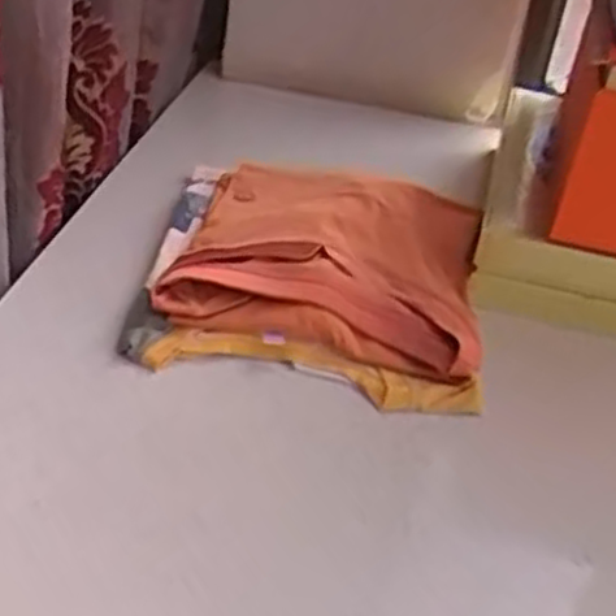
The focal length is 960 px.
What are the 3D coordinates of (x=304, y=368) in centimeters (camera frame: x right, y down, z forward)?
(-0.3, 4.4, 69.3)

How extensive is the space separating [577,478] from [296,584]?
0.428 meters

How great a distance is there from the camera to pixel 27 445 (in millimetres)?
591

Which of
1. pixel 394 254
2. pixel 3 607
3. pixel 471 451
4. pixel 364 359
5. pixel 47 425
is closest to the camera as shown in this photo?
pixel 3 607

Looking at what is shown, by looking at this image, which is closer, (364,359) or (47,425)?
(47,425)

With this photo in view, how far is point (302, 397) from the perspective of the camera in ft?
2.221

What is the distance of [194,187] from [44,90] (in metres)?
0.181

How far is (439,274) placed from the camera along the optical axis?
0.768 meters

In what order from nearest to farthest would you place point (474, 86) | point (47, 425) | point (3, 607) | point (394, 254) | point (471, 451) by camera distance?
point (3, 607) → point (47, 425) → point (394, 254) → point (471, 451) → point (474, 86)

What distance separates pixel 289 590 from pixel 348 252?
30.8 centimetres

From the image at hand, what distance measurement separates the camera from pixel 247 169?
902 mm

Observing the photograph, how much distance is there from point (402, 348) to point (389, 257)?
10.1 centimetres

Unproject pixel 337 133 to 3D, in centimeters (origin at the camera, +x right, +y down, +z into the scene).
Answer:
(3.4, -20.8, 117.5)

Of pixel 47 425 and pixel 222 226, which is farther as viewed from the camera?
pixel 222 226

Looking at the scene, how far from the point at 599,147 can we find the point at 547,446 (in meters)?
0.275

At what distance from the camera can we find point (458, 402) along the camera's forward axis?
0.673m

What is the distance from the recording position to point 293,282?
0.729m

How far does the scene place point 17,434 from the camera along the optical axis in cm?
60.1

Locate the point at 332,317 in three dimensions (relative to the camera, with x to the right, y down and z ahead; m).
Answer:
(0.017, 0.007, 0.706)

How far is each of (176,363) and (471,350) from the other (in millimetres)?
207

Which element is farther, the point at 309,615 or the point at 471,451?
the point at 471,451

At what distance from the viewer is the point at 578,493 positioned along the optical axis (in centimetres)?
88.3

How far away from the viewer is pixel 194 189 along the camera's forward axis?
87.3 centimetres
